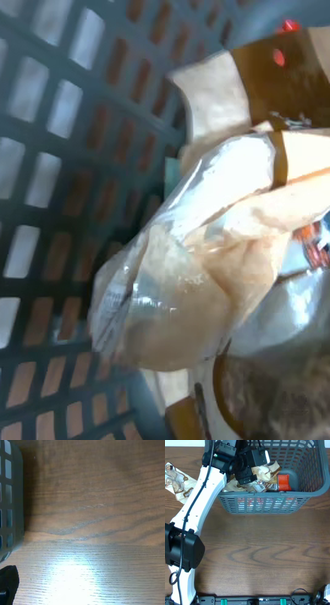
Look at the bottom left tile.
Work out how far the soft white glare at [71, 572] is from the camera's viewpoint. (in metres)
0.273 m or so.
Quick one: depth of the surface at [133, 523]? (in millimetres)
The depth is 239 mm.
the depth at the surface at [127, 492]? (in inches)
I'd estimate 9.4 in.
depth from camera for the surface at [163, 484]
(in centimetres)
Around 22.4 cm.
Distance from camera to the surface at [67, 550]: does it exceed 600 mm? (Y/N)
N.
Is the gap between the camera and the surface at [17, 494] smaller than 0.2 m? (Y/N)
N.
